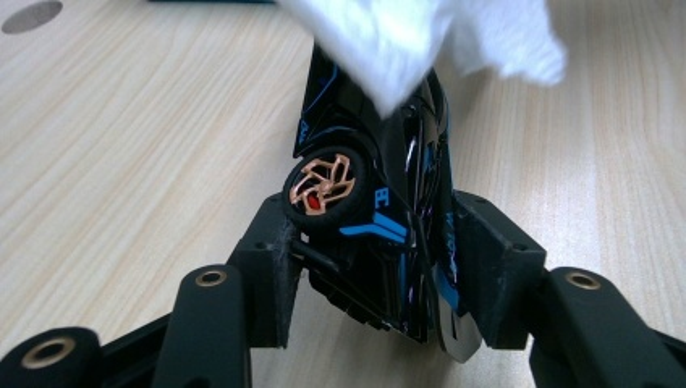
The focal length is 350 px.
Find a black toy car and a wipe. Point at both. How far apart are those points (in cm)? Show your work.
Black toy car: pixel (368, 188), depth ≈ 7.8 cm
Wipe: pixel (384, 36), depth ≈ 7.7 cm
Gap across the image ≈ 3.4 cm
Depth gap = 7.8 - 7.7 = 0.1 cm
Straight-line distance = sqrt(gap across the image^2 + depth gap^2) = sqrt(3.4^2 + 0.1^2) = 3.4 cm
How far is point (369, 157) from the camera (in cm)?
8.1
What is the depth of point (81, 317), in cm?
13.9
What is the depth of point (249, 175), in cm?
16.8
